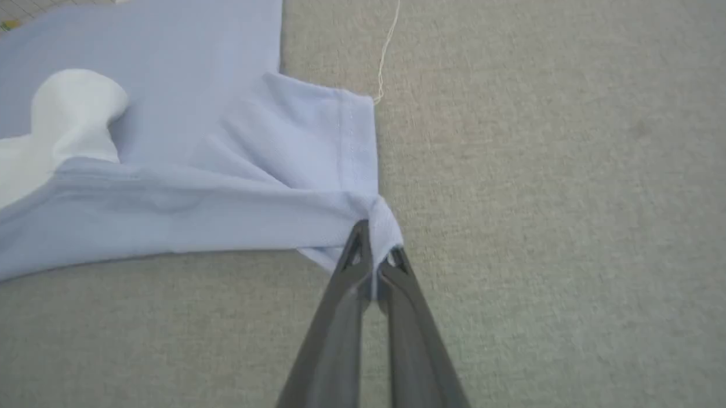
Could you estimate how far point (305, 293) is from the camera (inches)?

Approximately 5.5 in

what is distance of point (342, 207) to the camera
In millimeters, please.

Approximately 137 mm

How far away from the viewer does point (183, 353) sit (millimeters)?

Approximately 137 mm

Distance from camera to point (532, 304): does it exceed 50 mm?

Yes

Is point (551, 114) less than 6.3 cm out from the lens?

No

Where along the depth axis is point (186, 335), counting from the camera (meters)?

Approximately 0.140 m

